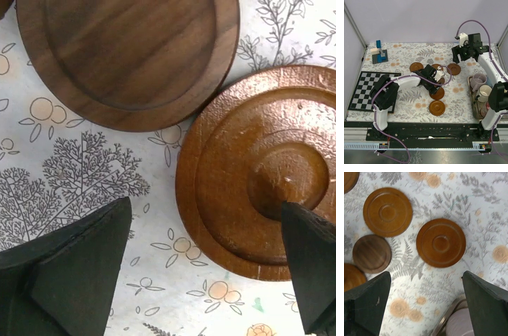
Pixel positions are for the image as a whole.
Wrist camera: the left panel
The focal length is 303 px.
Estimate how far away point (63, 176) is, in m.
0.15
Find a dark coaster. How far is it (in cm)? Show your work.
Position in the image: (129, 56)
Opposite edges: (33, 65), (230, 65)
Size in pixels = 230 - 33 = 197 px
True size ≈ 8.2 cm
Depth = focal length * true size / size in pixels = 303 * 8.2 / 197 = 12.6 cm
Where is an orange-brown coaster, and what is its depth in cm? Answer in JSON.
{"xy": [290, 172], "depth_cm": 14.7}
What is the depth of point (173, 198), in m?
0.15
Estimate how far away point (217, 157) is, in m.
0.14
